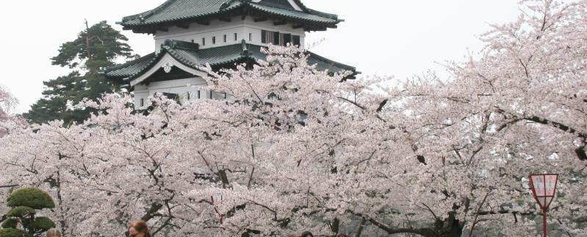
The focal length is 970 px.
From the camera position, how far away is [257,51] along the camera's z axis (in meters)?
38.2

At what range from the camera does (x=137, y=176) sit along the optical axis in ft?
83.1

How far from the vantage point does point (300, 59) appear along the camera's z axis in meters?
26.9

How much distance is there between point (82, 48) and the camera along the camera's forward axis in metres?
53.5

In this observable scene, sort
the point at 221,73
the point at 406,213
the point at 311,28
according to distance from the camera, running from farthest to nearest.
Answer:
1. the point at 311,28
2. the point at 221,73
3. the point at 406,213

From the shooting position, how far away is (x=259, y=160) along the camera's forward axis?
82.7 feet

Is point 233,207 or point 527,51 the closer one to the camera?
point 527,51

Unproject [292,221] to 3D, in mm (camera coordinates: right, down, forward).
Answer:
(-40, 2554, 24078)

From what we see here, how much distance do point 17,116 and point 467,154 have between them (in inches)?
1431

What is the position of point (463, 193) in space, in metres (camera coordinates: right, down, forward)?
(3.49, 1.53, 20.01)

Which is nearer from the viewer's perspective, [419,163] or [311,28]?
[419,163]

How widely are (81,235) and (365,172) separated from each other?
8019 mm

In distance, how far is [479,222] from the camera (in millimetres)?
22692

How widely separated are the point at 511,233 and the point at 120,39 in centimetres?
3565

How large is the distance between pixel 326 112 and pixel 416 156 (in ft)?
13.8

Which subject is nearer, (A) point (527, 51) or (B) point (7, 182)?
(A) point (527, 51)

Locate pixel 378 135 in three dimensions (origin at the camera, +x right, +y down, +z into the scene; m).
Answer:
(1.93, 0.38, 22.10)

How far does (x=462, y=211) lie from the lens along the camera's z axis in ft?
67.5

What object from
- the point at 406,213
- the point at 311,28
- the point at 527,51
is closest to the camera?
the point at 527,51

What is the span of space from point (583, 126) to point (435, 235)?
4926 mm

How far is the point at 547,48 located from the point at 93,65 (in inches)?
1394

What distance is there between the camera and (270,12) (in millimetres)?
38549

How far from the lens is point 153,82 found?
1528 inches
